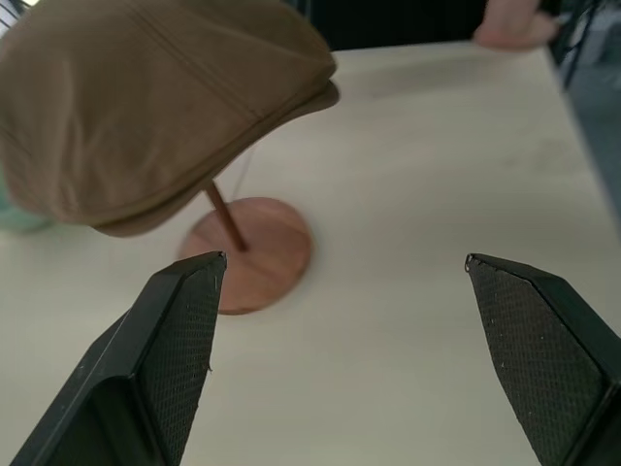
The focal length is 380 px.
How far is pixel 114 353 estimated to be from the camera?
0.061m

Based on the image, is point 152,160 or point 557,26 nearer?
point 152,160

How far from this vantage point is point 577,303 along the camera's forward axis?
71 mm

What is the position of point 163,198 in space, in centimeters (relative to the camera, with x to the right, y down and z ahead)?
(-7.2, -1.8, 18.7)

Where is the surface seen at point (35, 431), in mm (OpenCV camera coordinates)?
(-39, 28, 53)

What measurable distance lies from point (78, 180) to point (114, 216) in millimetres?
26

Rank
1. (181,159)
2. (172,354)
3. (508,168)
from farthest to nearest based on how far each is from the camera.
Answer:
(508,168), (181,159), (172,354)

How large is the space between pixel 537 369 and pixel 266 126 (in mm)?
164

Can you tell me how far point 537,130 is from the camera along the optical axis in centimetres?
44.6

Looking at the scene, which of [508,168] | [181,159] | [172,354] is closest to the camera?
[172,354]

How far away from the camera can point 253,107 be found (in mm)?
198

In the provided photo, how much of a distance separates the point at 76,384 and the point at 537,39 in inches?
27.21

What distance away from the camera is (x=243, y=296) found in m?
0.337

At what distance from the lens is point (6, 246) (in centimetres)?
42.2

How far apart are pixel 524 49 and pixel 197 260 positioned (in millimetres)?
646

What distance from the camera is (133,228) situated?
19.0cm

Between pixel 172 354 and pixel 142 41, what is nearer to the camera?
pixel 172 354

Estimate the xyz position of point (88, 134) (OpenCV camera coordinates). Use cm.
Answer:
(-10.9, -4.9, 18.6)

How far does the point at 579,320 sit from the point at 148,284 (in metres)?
0.081

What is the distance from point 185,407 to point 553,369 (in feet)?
0.227

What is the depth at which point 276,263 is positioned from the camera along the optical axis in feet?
1.162

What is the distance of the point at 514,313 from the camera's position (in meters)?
0.081

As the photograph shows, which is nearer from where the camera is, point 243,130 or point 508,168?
point 243,130
